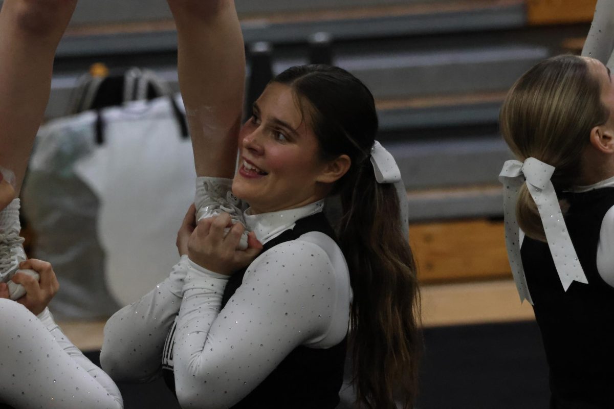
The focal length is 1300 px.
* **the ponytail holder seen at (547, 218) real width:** 0.09 m.
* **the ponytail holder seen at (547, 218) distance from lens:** 1.91 m.
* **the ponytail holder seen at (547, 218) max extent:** 0.20 m.
